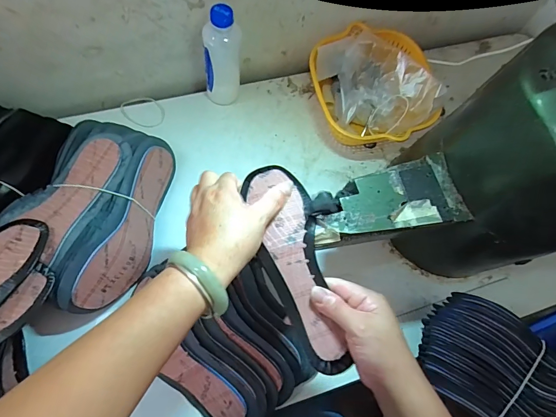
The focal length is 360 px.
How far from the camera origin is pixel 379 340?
1.059 ft

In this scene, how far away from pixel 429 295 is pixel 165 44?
0.560m

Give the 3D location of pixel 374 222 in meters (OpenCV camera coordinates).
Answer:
(0.106, 0.015, 0.393)

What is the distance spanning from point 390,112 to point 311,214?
0.326 m

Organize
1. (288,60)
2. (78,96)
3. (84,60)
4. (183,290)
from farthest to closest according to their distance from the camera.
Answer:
(288,60), (78,96), (84,60), (183,290)

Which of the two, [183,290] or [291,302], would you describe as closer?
[183,290]

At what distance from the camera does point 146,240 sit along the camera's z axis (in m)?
0.504

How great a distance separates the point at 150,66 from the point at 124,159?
175 millimetres

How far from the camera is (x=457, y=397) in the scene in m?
0.486

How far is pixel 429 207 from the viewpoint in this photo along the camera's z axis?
0.405 metres

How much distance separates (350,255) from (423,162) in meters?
0.179

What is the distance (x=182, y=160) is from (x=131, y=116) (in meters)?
0.119

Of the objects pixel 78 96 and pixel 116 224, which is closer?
pixel 116 224

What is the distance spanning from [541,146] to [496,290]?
326mm

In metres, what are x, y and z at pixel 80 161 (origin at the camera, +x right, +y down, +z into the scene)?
(-0.271, -0.064, 0.493)

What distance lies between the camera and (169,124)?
1.988 feet

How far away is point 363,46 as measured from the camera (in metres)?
0.585

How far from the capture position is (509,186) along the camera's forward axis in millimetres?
363

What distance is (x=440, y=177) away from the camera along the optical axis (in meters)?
0.419

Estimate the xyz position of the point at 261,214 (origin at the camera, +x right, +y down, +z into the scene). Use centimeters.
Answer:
(-1.6, 0.6, 35.1)

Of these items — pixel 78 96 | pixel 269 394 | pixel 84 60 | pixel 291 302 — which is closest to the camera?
pixel 291 302

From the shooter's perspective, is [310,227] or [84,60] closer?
[310,227]

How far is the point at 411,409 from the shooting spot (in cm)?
31.4
